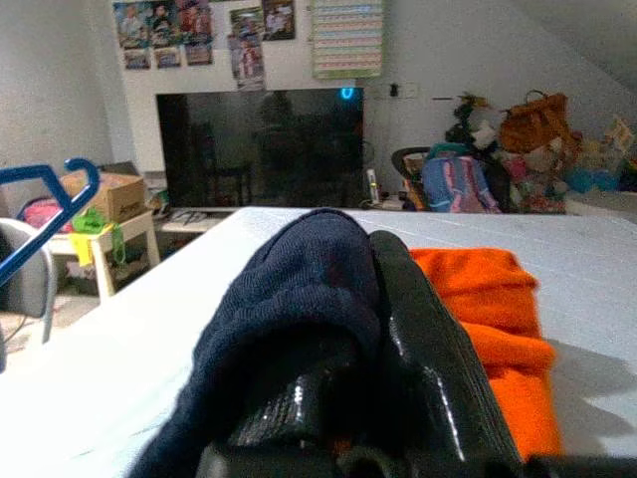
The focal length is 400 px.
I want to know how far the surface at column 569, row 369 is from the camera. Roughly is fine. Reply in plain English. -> I'd estimate 13 inches.
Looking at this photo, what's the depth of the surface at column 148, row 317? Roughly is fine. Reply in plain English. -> 17 inches.
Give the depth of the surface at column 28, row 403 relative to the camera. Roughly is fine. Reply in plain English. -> It's about 12 inches away.
